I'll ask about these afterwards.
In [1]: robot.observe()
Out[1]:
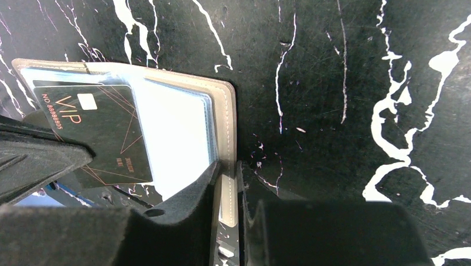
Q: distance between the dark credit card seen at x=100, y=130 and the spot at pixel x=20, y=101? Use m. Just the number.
0.162

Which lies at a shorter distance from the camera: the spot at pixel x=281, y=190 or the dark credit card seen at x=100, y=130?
spot at pixel x=281, y=190

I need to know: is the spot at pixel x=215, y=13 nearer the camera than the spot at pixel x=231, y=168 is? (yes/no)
yes

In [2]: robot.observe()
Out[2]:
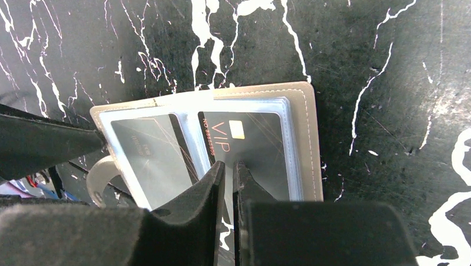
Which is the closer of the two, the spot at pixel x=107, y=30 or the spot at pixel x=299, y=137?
spot at pixel x=299, y=137

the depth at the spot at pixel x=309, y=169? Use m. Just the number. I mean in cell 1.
0.129

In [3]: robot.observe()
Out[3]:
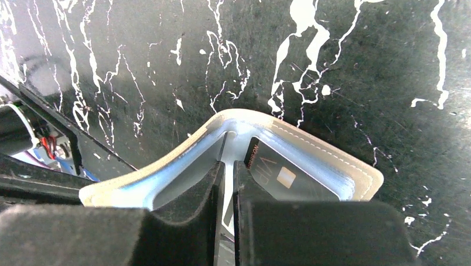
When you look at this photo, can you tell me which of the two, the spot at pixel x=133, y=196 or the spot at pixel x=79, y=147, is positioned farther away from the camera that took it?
spot at pixel x=79, y=147

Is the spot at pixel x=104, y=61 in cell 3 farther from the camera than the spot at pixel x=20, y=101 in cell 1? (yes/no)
no

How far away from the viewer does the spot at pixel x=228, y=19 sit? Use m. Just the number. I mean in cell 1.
0.107

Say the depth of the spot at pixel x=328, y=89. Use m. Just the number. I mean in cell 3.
0.114

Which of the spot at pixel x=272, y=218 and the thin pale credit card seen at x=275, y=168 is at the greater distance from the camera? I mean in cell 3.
thin pale credit card seen at x=275, y=168

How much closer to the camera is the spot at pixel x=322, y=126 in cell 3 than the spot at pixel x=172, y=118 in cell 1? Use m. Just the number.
0.024

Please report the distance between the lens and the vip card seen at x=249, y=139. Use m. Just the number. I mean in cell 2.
0.141

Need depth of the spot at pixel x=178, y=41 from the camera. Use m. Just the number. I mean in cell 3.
0.152

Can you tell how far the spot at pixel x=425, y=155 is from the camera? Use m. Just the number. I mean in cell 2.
0.109

